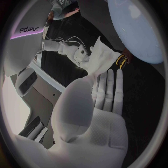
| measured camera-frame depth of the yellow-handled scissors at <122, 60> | 26 centimeters |
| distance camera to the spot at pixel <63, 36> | 81 centimeters |
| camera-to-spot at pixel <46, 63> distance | 113 centimeters |
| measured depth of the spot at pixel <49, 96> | 111 centimeters |
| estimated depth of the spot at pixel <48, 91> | 114 centimeters |
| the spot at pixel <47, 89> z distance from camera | 114 centimeters |
